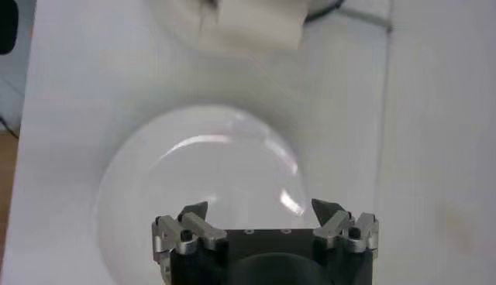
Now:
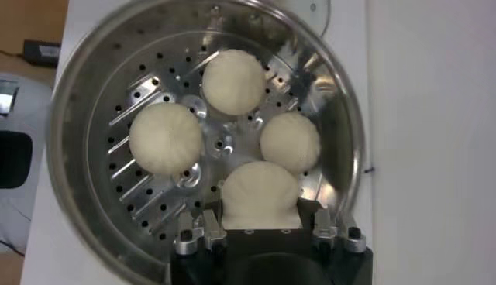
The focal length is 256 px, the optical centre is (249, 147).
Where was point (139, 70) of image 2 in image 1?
out of view
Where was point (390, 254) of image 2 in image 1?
[400, 106]
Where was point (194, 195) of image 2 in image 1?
out of view
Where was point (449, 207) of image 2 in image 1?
[471, 36]
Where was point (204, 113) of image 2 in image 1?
out of view
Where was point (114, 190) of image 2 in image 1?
out of view
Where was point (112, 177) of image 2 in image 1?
out of view
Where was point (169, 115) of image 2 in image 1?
out of view
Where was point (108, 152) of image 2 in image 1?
out of view
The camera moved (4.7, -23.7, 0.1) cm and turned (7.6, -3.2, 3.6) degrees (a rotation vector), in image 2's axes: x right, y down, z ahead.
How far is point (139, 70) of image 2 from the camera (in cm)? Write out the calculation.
In image 1: out of view, so can't triangulate
Depth ≈ 29.5 cm
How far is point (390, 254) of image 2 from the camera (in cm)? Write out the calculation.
In image 1: (400, 106)
Lens distortion: small
With the camera's turn undone = (400, 106) rotated by (-7.6, 3.2, -3.6) degrees = (416, 129)
Parallax in y = 129 - 254 = -125 px
Pixels from centre = 129 - 147 = -18 px
Depth = (focal length · move down - pixels from centre · move ahead) / parallax = (256 · (-23.7) - (-18) · 0.1) / (-125) = (-6067.2 - (-1.8)) / (-125) = -6065.4 / (-125) = 48.5 cm
